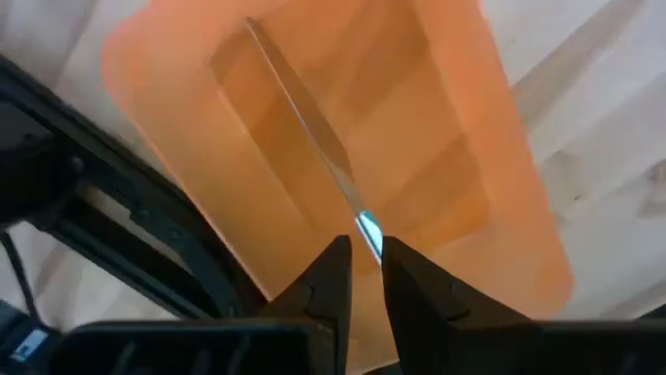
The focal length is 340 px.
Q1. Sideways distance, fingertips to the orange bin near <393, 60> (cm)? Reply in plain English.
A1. Taken left-right from the claw, the orange bin near <393, 60> is located 2.0 cm to the right.

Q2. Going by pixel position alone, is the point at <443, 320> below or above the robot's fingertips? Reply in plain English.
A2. The point at <443, 320> appears below the robot's fingertips in the frame.

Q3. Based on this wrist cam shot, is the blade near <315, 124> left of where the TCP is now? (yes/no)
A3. yes

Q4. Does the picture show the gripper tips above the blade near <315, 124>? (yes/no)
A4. No.

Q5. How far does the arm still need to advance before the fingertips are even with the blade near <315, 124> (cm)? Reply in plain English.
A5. The blade near <315, 124> lies ahead of the gripper tips, along the gripper axis, by 9.8 cm.

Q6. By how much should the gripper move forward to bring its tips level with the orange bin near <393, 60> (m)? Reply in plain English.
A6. The forward distance from the fingertips along the gripper's pointing direction to the orange bin near <393, 60> is 0.092 m.

